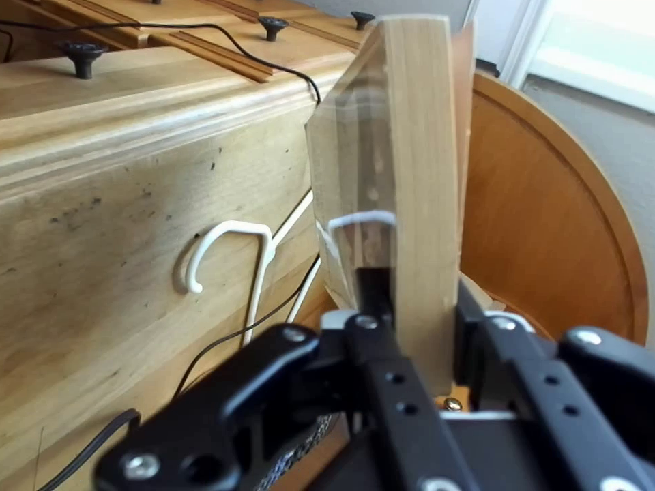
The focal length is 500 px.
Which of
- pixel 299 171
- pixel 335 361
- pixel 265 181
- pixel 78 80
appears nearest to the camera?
pixel 335 361

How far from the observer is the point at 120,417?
35.1 cm

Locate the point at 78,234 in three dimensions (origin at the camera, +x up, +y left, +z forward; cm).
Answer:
(0.6, 12.5, 24.8)

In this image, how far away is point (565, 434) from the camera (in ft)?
0.266

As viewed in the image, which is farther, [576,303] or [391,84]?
[576,303]

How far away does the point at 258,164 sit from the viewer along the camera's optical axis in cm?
36.3

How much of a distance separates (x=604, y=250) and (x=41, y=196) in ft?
2.065

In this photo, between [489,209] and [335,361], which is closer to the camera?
[335,361]

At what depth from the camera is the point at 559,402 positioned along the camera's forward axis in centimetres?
9.1

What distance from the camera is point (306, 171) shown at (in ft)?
1.413

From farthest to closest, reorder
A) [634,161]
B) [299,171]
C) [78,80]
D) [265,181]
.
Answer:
1. [634,161]
2. [299,171]
3. [265,181]
4. [78,80]

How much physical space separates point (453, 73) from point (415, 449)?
9.4 centimetres

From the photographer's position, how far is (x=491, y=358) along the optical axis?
114mm

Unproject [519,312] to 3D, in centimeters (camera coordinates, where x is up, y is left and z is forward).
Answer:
(-9.6, -27.3, 72.1)

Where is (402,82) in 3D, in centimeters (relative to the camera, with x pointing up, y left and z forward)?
(4.1, -1.9, 12.7)

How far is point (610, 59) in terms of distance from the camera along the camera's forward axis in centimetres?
62.5

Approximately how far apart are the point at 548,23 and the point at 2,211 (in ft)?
2.128

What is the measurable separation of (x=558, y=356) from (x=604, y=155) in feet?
2.103

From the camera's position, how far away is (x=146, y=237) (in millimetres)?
293

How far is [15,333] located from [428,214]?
0.715 feet

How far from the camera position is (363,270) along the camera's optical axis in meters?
0.163

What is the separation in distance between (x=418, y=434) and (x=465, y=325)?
0.194 ft

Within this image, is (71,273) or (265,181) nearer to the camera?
(71,273)
